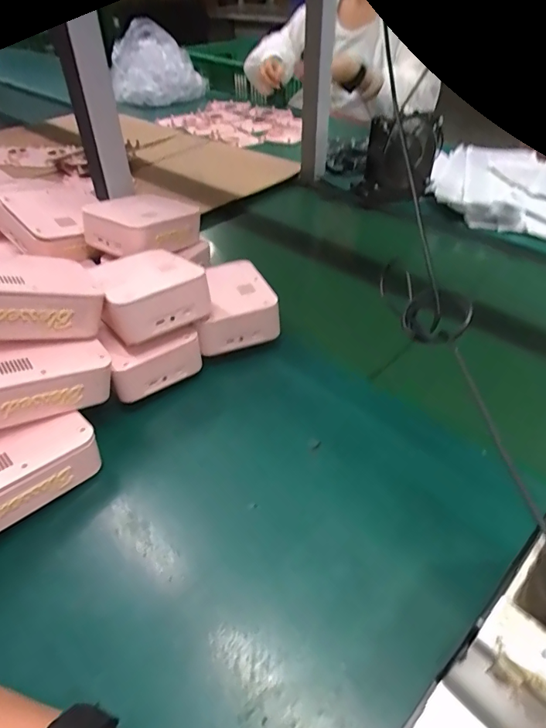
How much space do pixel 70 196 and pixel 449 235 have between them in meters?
0.610

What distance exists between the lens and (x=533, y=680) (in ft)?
0.562

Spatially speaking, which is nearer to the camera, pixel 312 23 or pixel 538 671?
pixel 538 671

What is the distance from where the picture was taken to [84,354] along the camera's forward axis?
16.49 inches

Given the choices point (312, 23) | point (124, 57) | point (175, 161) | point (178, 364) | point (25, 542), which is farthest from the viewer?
point (124, 57)

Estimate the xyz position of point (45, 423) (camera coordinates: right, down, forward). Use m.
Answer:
(-0.201, 0.053, 0.400)

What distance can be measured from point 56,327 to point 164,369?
0.350ft

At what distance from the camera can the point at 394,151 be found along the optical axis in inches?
31.29

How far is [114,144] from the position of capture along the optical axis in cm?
59.8

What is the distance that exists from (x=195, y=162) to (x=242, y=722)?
98.1cm

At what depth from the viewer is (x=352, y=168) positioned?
93.1 centimetres

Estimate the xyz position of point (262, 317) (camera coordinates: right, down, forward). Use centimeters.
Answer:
(-1.1, -5.1, 49.7)

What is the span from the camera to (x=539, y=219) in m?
0.740

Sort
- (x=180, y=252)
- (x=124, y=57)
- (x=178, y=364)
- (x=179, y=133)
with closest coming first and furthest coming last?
(x=178, y=364) < (x=180, y=252) < (x=179, y=133) < (x=124, y=57)

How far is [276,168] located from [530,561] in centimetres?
105.6

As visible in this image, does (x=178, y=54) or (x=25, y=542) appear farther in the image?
(x=178, y=54)

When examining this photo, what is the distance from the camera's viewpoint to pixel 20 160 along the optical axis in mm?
1027

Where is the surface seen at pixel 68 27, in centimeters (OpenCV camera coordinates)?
(-21.9, -36.1, 48.5)

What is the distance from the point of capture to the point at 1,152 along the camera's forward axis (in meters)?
1.007

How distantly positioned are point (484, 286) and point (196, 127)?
0.841 meters

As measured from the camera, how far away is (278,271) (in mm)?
1017

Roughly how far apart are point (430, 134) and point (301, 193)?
26.3 centimetres

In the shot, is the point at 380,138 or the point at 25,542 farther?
the point at 380,138
